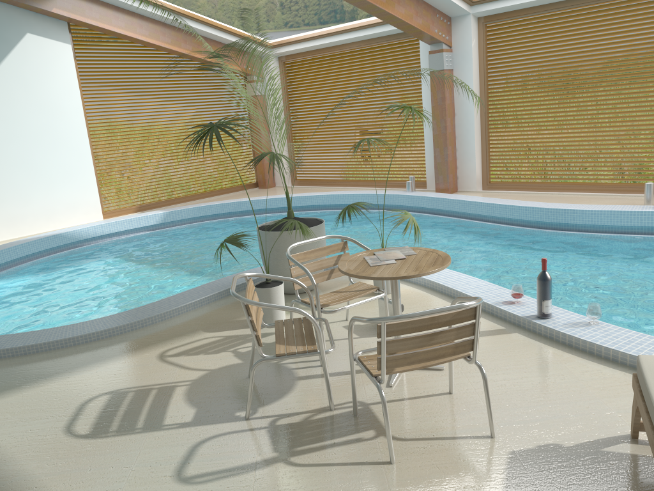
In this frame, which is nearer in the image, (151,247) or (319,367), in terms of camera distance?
(319,367)

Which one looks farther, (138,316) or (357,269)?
(138,316)

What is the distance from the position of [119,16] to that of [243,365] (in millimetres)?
9000

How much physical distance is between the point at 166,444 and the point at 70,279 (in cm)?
549

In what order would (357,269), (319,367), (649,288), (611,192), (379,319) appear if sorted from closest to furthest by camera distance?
(379,319) < (357,269) < (319,367) < (649,288) < (611,192)

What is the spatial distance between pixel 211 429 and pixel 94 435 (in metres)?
0.68

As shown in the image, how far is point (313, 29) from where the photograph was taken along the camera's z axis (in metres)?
18.0

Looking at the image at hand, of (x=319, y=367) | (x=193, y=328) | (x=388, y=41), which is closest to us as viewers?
(x=319, y=367)

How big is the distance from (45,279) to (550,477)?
7364 mm

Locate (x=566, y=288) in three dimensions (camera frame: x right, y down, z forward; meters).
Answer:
(2.38, 0.43, 5.63)

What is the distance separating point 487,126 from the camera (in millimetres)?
10131

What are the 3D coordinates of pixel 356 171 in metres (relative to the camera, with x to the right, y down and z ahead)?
(0.65, -1.67, 12.69)

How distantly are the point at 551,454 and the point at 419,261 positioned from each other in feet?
4.25

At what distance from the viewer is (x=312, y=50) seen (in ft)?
40.7

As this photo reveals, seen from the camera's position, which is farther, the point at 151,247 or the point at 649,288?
the point at 151,247

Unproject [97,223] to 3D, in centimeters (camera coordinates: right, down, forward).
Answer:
(-417, -40, 1029)

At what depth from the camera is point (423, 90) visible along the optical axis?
34.6ft

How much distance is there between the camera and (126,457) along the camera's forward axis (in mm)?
2963

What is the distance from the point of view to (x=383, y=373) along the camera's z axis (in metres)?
2.72

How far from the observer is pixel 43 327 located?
19.4ft

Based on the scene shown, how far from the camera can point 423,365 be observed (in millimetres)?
2897

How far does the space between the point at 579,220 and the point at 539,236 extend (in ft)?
1.85

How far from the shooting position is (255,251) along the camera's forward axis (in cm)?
845
